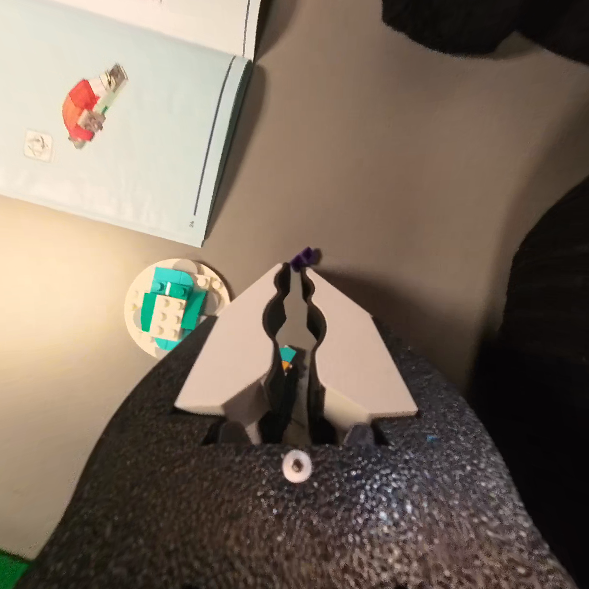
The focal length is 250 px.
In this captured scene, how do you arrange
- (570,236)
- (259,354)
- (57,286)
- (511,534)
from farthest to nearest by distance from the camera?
(57,286) > (570,236) > (259,354) > (511,534)

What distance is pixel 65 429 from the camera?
15.2 cm

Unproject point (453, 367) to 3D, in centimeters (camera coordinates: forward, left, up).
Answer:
(16.6, -10.7, -4.9)

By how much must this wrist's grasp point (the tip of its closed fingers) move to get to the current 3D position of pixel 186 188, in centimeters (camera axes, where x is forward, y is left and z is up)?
(0.3, 6.8, 5.1)

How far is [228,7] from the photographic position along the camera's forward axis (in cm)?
15.1

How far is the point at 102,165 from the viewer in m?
0.15

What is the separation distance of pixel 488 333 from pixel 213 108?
0.23 metres

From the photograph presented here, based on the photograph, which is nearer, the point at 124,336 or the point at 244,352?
the point at 244,352

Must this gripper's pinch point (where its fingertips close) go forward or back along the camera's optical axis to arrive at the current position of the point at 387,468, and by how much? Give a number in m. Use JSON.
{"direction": "back", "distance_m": 0.103}

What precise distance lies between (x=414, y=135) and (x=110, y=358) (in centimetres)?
24.7

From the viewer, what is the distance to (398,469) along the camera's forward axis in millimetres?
49

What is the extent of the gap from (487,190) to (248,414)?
0.676 feet

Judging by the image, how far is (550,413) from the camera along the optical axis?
0.12 meters

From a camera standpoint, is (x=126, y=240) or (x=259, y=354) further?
(x=126, y=240)

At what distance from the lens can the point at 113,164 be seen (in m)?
0.15

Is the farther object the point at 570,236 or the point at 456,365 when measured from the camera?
the point at 456,365

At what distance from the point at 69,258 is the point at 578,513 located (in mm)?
293

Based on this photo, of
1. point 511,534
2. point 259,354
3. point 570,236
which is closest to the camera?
point 511,534

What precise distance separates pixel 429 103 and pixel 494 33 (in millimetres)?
52

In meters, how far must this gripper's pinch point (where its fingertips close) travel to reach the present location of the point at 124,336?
0.12

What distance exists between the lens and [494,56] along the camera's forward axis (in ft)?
0.56

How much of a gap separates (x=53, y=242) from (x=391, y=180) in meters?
0.22

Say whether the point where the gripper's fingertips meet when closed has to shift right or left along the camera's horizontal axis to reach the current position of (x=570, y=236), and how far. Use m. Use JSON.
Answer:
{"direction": "right", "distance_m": 0.146}

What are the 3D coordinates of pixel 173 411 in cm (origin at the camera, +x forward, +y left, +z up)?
(6.3, 3.1, -3.0)

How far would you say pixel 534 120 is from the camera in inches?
6.78

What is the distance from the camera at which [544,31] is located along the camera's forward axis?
0.17 metres

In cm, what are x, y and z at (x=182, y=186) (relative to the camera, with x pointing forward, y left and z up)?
(15.5, 7.0, 6.7)
